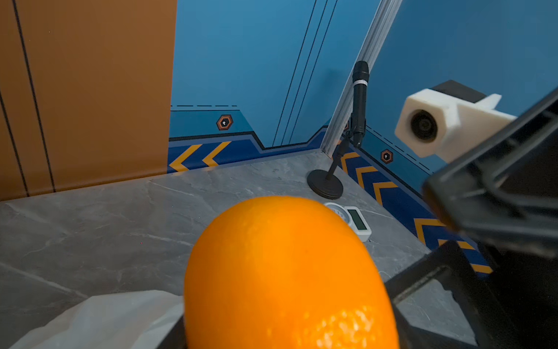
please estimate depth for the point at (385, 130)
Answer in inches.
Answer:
31.2in
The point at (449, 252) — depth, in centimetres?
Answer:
14.4cm
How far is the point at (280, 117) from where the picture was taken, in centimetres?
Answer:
75.2cm
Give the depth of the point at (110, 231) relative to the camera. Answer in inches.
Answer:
18.1in
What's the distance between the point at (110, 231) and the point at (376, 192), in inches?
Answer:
29.7in
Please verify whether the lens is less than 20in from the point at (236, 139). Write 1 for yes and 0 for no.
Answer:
0
